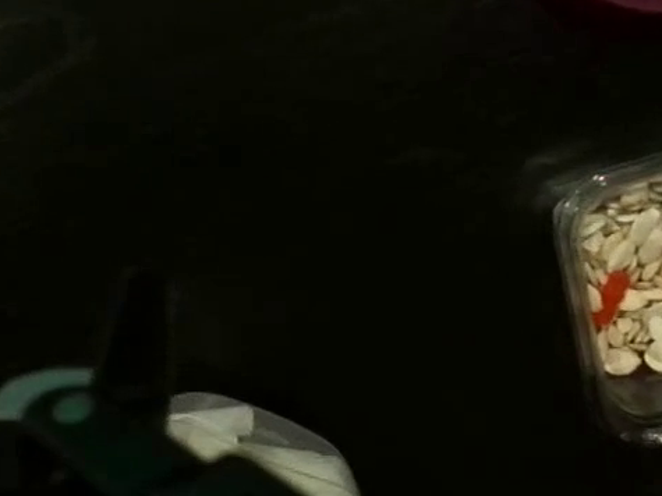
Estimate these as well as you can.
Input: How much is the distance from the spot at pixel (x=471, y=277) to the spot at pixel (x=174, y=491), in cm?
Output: about 47.8 cm
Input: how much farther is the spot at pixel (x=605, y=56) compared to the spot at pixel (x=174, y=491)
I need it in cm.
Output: about 45.7 cm
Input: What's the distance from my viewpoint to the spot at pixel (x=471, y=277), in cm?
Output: about 56.3 cm
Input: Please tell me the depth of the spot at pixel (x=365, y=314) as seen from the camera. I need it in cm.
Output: about 55.8 cm
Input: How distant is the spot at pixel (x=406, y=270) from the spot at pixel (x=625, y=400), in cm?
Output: about 12.8 cm
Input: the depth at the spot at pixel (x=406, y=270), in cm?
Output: about 55.7 cm
